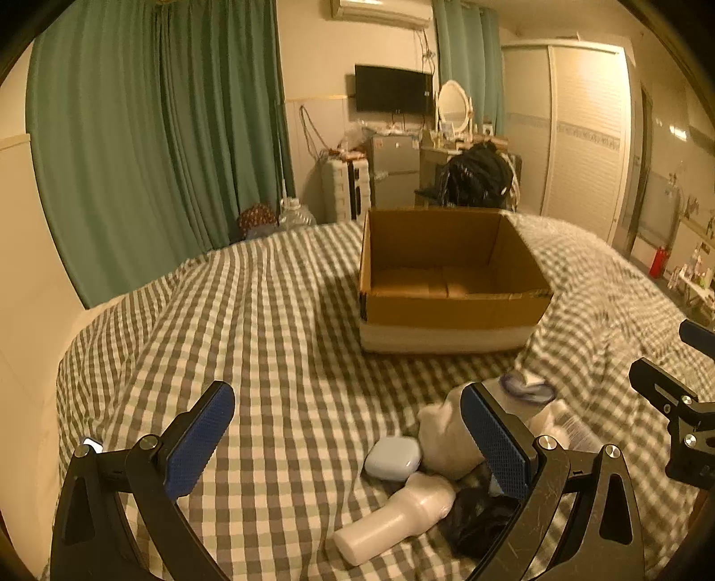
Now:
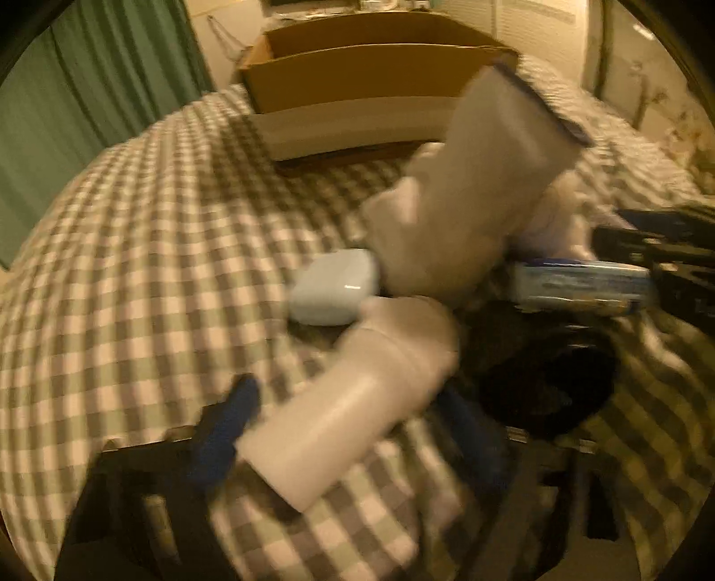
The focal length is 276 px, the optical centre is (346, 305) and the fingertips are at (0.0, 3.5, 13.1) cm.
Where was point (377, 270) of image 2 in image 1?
[419, 453]
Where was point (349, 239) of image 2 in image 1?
[404, 426]
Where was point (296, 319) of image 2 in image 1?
[366, 472]
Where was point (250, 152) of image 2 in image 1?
[343, 326]
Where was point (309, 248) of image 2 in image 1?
[380, 426]
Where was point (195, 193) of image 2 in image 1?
[305, 364]
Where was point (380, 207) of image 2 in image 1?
[427, 418]
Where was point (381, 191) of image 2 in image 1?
[430, 400]
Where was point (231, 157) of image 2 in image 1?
[329, 330]
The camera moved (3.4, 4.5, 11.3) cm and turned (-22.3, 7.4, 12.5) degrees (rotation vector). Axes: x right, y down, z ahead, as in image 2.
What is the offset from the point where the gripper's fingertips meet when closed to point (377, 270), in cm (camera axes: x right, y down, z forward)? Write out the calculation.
Same point in image 1: (419, 453)
Lens distortion: too large to triangulate
Depth by eye ≈ 14.3 cm
Right of the camera = (x - centre x) · depth / focal length = (377 - 346) · 14.3 / 276 = 1.6 cm
Down from the camera = (y - centre y) · depth / focal length = (270 - 305) · 14.3 / 276 = -1.8 cm
From the fingertips = (right, down, depth) - fingertips = (1.6, -1.8, 14.3) - (0.0, 3.5, 13.1) = (1.6, -5.3, 1.2) cm
Between the fingers? no
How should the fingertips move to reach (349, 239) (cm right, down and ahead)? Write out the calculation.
Same point in image 1: (404, 426)
Lens distortion: too large to triangulate
Depth by eye ≈ 17.2 cm
Right of the camera = (x - centre x) · depth / focal length = (349 - 346) · 17.2 / 276 = 0.2 cm
Down from the camera = (y - centre y) · depth / focal length = (239 - 305) · 17.2 / 276 = -4.1 cm
From the fingertips = (right, down, depth) - fingertips = (0.2, -4.1, 17.2) - (0.0, 3.5, 13.1) = (0.2, -7.6, 4.1) cm
Between the fingers? no
